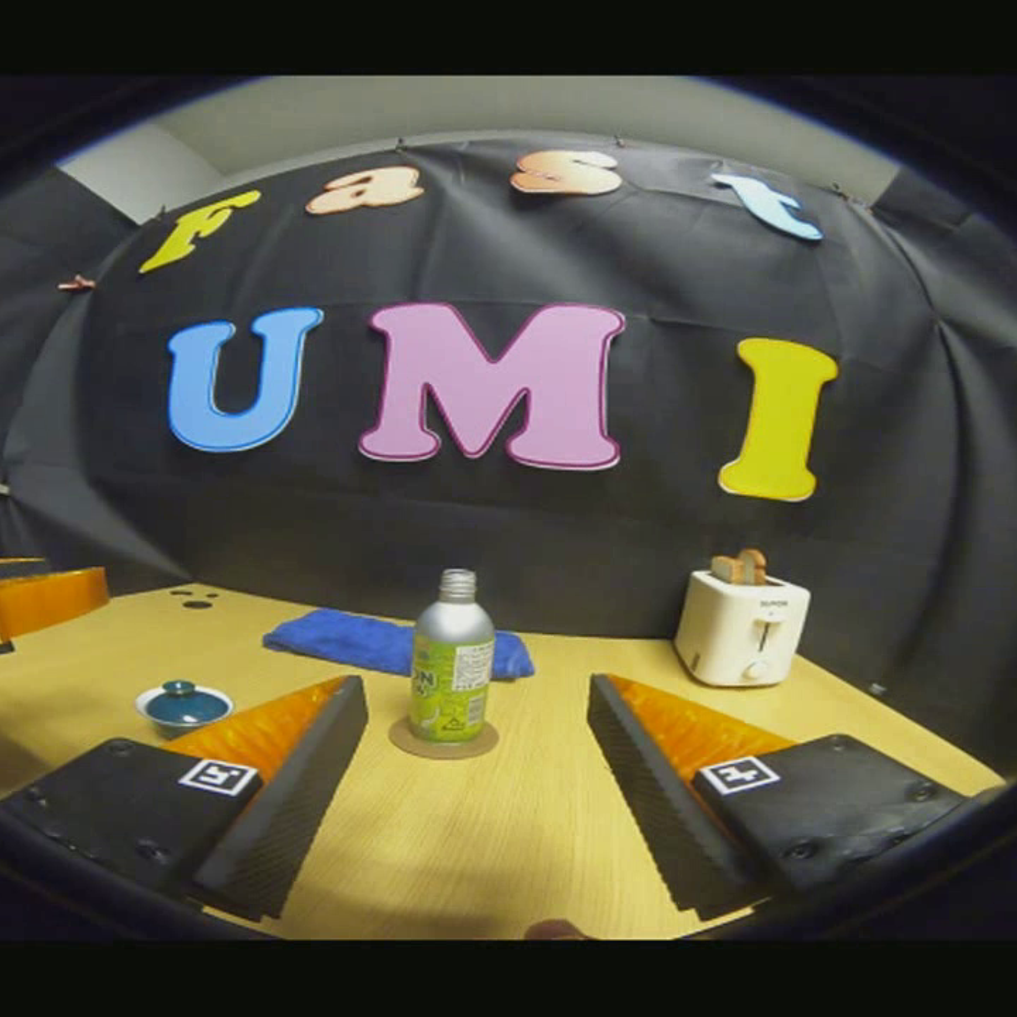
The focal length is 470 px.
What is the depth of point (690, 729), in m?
0.10
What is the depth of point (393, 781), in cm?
31.8
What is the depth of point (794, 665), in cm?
58.0
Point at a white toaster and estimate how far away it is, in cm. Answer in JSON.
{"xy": [740, 619], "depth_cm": 47.9}
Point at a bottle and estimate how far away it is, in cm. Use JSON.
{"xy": [452, 637], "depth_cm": 34.1}
